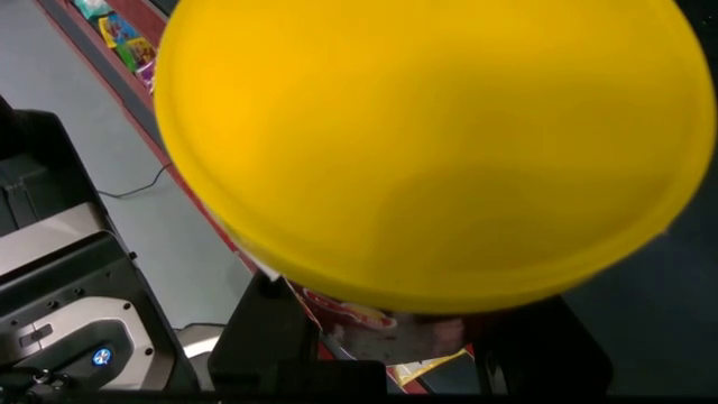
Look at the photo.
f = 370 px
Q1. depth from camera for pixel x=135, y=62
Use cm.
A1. About 97.7 centimetres from the camera.

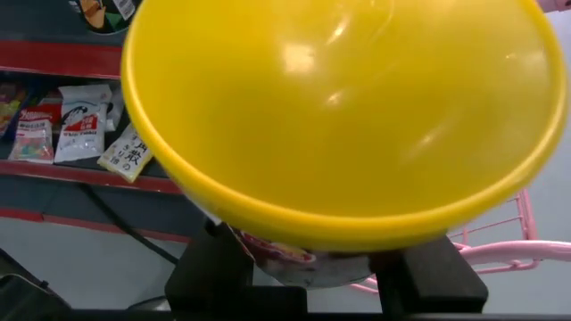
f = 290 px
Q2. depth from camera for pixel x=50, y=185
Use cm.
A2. About 122.0 centimetres from the camera.

